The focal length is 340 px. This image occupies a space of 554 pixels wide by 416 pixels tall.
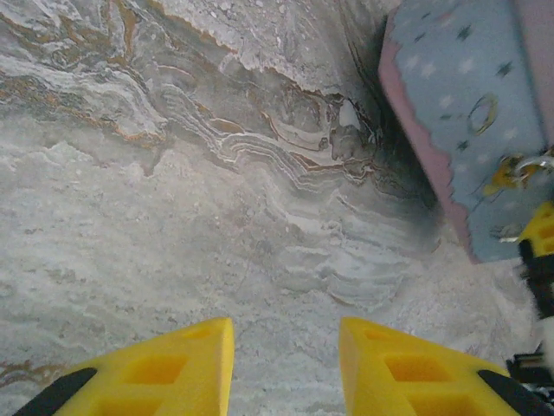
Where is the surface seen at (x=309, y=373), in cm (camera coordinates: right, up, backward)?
(1.5, -8.5, -17.5)

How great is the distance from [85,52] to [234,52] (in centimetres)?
6.4

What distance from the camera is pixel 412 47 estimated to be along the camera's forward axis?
17.2 centimetres

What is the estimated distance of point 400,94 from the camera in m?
0.18

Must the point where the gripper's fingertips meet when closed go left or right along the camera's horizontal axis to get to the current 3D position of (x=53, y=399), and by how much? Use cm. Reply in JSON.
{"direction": "left", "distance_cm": 4.0}

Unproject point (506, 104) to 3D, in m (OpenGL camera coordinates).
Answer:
(0.113, 0.052, -0.169)

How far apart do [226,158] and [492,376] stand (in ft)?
0.39

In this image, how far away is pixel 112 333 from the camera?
0.11m

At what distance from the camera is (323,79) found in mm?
197

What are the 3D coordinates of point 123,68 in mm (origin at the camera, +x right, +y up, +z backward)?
(-56, 50, -120)

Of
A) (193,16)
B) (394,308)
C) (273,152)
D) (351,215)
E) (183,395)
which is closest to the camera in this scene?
(183,395)

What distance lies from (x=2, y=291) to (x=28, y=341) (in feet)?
0.05

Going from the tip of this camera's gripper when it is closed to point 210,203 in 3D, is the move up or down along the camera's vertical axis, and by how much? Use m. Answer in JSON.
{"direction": "up", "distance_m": 0.037}

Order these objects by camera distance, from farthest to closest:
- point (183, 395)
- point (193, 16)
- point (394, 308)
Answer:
point (394, 308) > point (193, 16) > point (183, 395)

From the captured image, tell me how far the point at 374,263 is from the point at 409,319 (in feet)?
0.21

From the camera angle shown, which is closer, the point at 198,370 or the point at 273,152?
the point at 198,370

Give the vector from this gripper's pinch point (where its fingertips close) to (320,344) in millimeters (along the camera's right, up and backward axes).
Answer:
(20, -38, -89)

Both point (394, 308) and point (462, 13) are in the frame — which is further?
point (394, 308)

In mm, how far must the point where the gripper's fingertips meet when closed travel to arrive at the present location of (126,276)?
61

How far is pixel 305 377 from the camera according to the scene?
0.17 m

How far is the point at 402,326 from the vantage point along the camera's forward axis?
0.796ft

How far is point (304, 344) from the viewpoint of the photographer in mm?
173

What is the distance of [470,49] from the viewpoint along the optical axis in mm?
160

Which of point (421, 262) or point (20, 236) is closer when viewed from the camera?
point (20, 236)

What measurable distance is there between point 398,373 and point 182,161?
104mm

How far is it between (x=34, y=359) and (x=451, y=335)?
30.9 centimetres

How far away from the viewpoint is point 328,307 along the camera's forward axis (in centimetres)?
18.8
